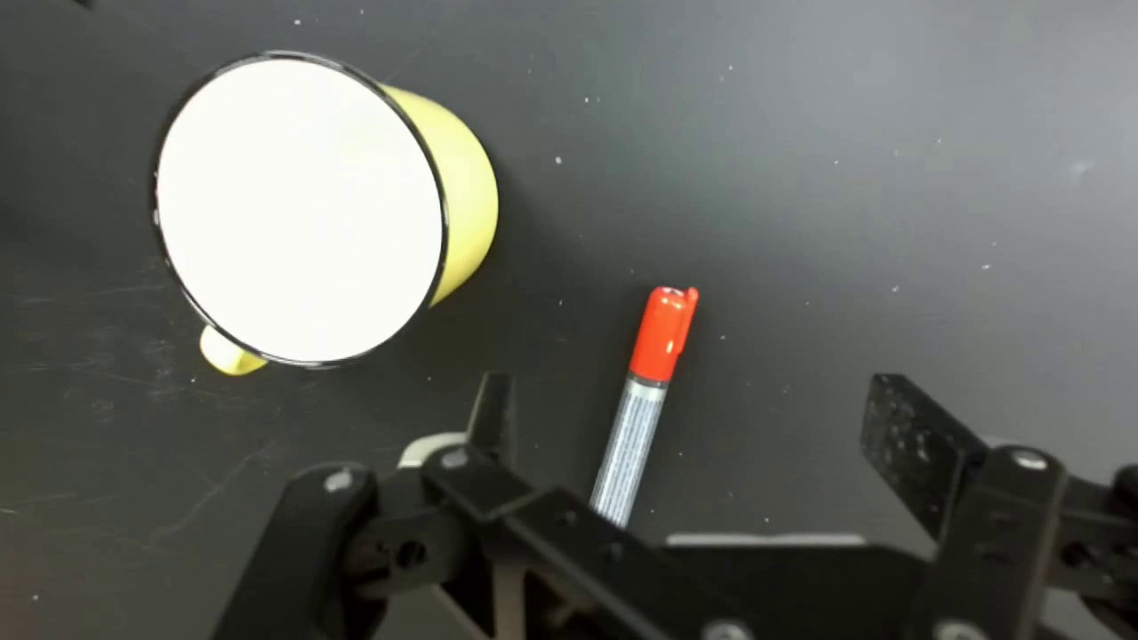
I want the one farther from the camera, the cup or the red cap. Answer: the red cap
